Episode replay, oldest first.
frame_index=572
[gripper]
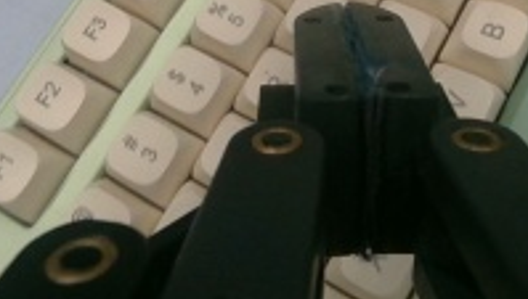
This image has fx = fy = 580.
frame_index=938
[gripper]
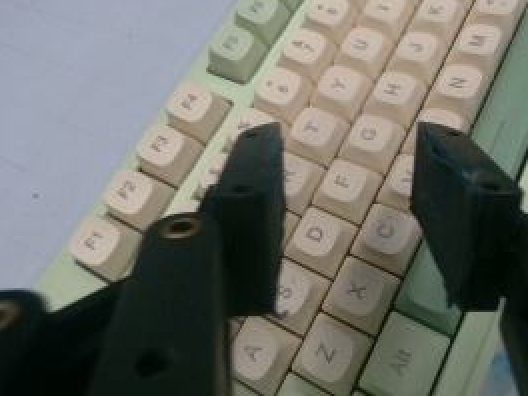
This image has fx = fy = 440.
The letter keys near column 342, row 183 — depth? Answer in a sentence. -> The camera sees the letter keys near column 342, row 183 at a depth of 13.4 cm.
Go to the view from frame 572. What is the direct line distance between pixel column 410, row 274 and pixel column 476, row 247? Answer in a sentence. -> The straight-line distance between pixel column 410, row 274 and pixel column 476, row 247 is 5.4 cm.
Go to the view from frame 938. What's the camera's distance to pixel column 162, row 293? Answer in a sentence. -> Pixel column 162, row 293 appears at a camera distance of 6.4 cm.
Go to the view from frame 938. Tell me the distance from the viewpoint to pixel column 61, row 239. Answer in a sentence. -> The distance between the lens and pixel column 61, row 239 is 20.7 cm.
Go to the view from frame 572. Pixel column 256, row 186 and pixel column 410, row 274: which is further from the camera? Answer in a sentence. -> Of pixel column 256, row 186 and pixel column 410, row 274, the one farther from the camera is pixel column 410, row 274.
